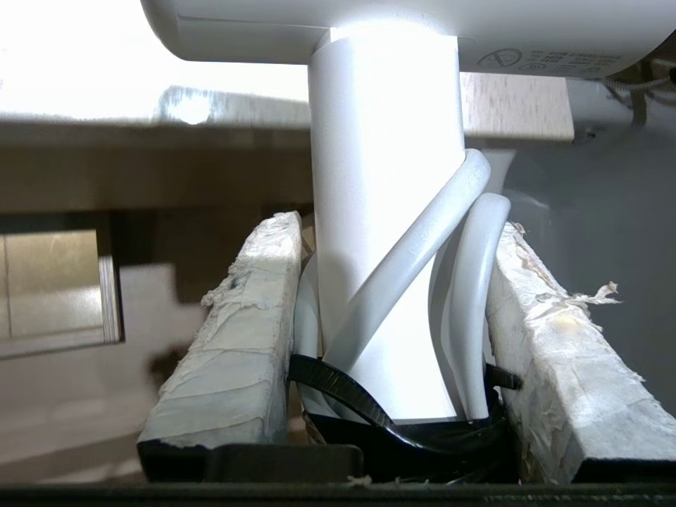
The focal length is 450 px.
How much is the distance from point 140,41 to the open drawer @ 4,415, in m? Roughly 0.656 meters.
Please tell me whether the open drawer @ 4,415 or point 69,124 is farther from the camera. The open drawer @ 4,415.
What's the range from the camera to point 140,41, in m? Roughly 0.232 meters.
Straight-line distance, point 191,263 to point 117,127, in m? Roughly 0.572 meters.
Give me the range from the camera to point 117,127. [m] Roughly 0.232 meters.
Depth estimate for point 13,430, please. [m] Roughly 0.650 meters.
